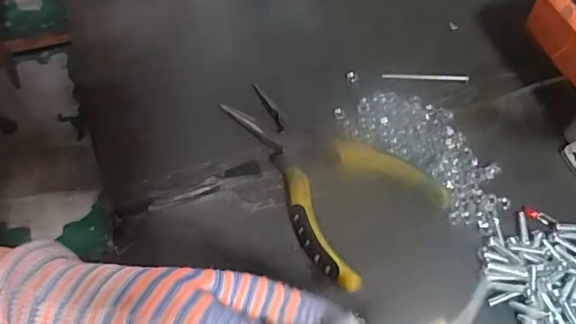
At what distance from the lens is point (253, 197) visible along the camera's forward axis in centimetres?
30.9

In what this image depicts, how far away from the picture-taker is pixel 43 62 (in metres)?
1.370

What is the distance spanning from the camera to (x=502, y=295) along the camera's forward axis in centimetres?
28.3

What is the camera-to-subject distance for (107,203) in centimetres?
30.6

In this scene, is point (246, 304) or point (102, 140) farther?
point (102, 140)

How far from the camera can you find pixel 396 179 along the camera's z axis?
310 mm

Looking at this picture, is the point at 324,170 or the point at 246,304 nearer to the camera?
the point at 246,304

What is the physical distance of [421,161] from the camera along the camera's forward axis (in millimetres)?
323

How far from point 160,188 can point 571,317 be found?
0.248m

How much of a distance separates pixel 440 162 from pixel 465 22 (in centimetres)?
14.8

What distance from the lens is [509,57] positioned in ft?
1.256

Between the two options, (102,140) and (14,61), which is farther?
(14,61)

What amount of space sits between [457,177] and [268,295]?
17.7 centimetres

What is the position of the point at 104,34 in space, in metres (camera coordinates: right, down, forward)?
(-0.138, -0.096, 0.379)

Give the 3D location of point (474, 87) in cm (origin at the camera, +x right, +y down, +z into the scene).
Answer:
(13.5, -5.4, 36.5)

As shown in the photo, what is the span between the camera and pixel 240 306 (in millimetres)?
184

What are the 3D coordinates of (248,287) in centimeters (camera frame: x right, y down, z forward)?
(-1.5, 4.8, 19.2)

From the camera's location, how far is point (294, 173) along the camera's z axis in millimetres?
302

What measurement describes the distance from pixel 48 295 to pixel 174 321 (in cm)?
5.0

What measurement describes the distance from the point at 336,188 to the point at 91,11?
23.9 centimetres

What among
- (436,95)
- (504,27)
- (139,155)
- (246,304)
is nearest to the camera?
(246,304)

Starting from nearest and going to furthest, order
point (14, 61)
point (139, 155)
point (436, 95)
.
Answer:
1. point (139, 155)
2. point (436, 95)
3. point (14, 61)
